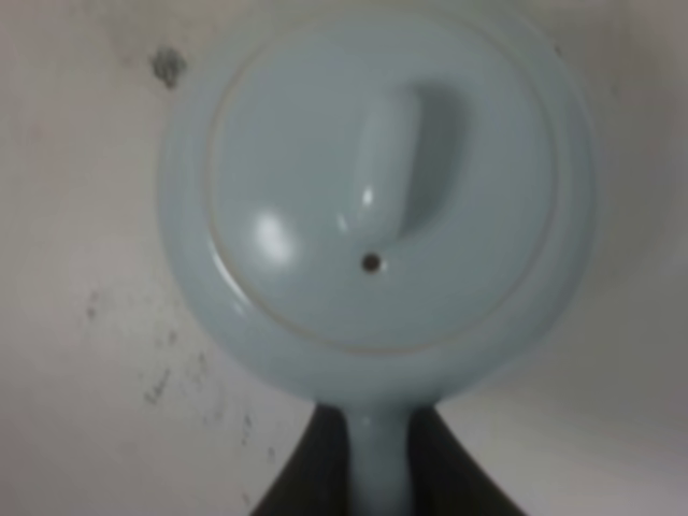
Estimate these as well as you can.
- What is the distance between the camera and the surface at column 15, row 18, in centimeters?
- 18.1 cm
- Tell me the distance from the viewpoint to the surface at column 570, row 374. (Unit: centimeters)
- 17.1 cm
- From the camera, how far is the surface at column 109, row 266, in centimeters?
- 18.3 cm
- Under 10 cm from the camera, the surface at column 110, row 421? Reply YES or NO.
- NO
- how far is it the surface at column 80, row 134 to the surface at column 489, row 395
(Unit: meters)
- 0.131 m
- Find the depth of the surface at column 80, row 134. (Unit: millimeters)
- 181 mm
